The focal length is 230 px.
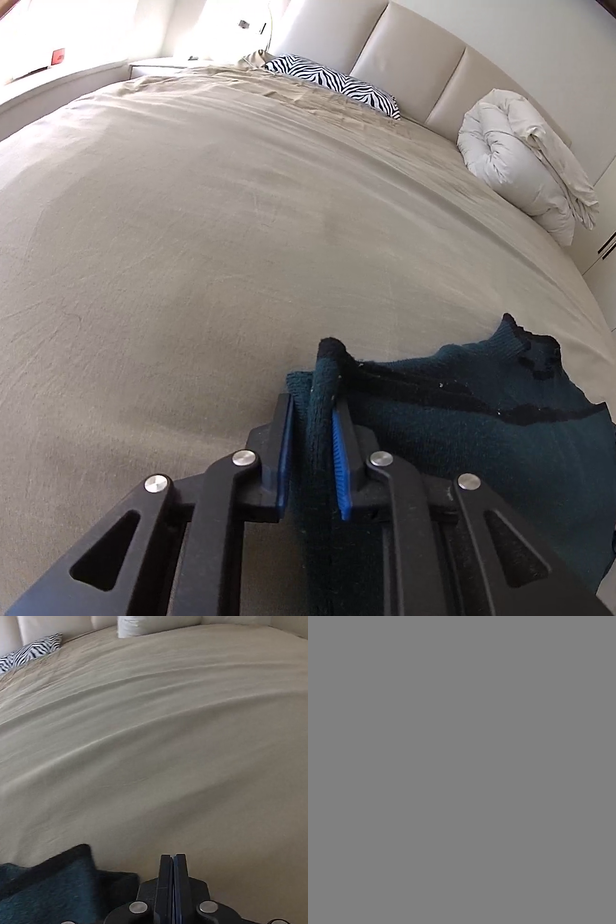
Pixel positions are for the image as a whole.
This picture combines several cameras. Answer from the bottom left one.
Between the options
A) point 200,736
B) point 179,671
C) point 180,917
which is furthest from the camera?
point 179,671

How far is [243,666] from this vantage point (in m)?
0.379

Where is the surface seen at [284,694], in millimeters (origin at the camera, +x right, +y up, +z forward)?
(182, 115, 282)

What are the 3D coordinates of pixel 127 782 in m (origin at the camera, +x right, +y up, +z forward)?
(-0.022, -0.011, 0.196)

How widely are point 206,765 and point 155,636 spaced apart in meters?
0.707

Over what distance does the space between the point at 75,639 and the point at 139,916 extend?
1445 mm

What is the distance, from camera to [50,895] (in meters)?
0.122

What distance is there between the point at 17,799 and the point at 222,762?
20.3 centimetres

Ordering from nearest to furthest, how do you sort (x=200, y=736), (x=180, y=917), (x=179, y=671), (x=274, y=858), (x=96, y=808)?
(x=180, y=917), (x=274, y=858), (x=96, y=808), (x=200, y=736), (x=179, y=671)

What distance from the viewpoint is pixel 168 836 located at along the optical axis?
0.510 ft

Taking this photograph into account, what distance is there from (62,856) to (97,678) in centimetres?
38.7

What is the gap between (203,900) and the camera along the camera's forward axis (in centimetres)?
8.0

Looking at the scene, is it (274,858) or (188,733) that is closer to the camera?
(274,858)

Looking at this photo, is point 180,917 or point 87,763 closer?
point 180,917

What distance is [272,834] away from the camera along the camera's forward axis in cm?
14.3

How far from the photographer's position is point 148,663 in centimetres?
45.4

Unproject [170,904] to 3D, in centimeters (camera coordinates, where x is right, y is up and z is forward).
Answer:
(0.6, -5.2, 7.9)

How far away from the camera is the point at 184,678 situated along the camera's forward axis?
35.3 cm

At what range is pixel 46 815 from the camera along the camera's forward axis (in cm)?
18.4

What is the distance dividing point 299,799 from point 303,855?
0.049 metres

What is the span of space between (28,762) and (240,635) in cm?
71.5

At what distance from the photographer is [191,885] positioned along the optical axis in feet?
0.292

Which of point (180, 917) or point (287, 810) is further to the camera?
point (287, 810)
